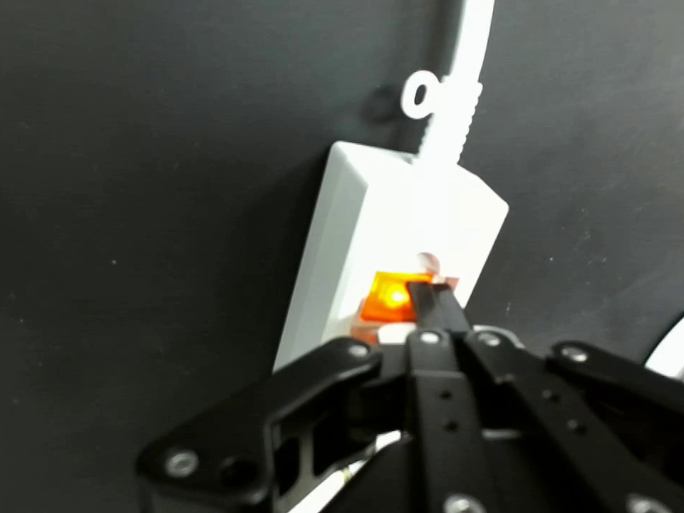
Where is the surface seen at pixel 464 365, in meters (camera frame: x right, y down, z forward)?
(0.030, 0.026, 0.126)

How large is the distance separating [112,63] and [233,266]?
77mm

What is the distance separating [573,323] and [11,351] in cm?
24.8

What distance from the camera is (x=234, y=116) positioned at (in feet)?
0.541

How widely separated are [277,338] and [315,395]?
114mm

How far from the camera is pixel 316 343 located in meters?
0.176

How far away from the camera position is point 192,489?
0.080 m

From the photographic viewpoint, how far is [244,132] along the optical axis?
6.63 inches

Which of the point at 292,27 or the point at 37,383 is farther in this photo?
the point at 37,383

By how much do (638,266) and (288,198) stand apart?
0.182 metres

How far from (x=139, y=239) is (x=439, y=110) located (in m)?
0.107

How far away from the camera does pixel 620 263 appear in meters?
0.253

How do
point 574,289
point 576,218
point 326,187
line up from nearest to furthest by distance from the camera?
point 326,187
point 576,218
point 574,289

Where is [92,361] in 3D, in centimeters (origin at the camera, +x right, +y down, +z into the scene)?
(-9.4, 4.0, 19.5)

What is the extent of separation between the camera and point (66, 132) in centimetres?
15.3

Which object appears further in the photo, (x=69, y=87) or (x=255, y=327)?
(x=255, y=327)

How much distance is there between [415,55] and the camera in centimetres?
17.2

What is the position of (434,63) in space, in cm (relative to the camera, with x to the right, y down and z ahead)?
(3.1, -6.4, 17.5)

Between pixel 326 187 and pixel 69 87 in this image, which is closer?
pixel 69 87

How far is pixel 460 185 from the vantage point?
0.159 metres

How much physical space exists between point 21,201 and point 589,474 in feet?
0.541

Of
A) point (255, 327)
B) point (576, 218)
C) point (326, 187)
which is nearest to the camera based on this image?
point (326, 187)

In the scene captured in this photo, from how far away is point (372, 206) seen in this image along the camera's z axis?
0.489 feet
